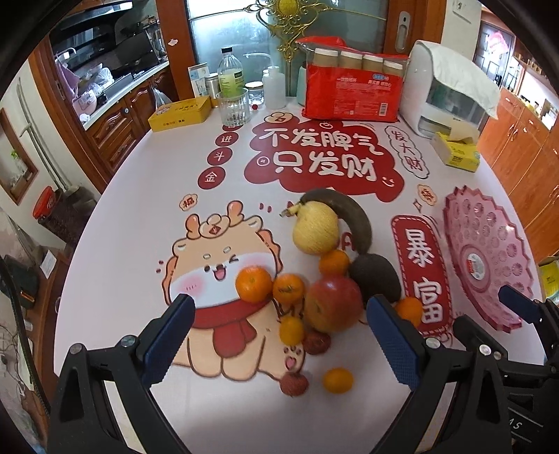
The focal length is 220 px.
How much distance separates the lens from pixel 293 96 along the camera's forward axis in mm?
586

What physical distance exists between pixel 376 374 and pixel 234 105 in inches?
23.76

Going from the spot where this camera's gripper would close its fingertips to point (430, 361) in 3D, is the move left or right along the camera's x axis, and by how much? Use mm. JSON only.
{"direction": "right", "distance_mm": 56}

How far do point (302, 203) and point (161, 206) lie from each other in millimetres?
259

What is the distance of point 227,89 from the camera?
49.3cm

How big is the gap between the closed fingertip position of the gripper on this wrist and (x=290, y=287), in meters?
0.12

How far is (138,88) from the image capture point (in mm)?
1088

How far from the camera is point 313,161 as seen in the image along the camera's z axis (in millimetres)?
407

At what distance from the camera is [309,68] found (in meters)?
0.39

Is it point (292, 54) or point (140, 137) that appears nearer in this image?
point (292, 54)

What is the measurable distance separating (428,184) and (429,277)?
0.736 ft

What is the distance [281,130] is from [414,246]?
15.21 inches

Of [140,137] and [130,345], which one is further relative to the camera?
[140,137]

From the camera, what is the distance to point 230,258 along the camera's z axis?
302mm

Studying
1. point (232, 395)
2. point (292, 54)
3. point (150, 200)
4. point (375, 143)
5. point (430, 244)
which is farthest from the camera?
point (292, 54)

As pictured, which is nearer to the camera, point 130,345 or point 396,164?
point 130,345

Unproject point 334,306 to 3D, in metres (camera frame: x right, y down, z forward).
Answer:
(0.058, 0.072, 0.209)

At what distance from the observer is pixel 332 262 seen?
0.26 meters

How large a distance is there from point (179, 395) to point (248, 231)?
0.26m

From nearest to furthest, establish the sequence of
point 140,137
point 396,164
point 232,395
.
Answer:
point 232,395 → point 396,164 → point 140,137

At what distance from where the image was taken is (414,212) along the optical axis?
337mm

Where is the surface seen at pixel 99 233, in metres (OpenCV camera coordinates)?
(-0.374, -0.007, 0.336)

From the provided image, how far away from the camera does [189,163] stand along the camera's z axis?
421 millimetres

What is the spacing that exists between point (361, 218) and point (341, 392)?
0.777 feet

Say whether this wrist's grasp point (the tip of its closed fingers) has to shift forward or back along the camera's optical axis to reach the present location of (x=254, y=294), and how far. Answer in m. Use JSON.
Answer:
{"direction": "forward", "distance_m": 0.116}

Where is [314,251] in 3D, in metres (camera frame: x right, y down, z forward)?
(0.045, 0.019, 0.264)

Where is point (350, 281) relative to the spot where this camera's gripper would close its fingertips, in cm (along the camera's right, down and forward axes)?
(8.1, 1.5, 9.6)
